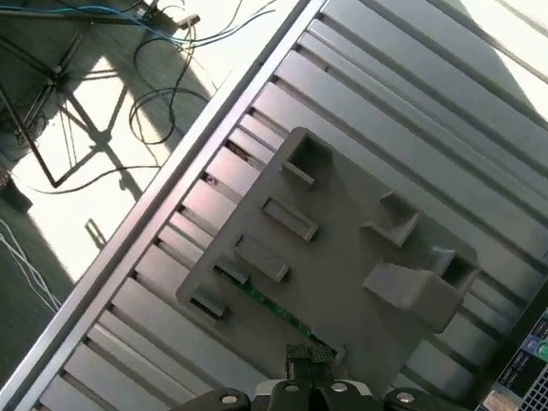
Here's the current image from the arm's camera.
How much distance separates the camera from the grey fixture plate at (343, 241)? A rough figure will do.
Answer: around 14 inches
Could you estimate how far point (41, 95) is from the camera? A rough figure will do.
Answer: around 49 inches
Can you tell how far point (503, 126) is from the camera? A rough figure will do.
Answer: around 14 inches
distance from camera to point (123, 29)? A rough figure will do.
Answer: around 50 inches
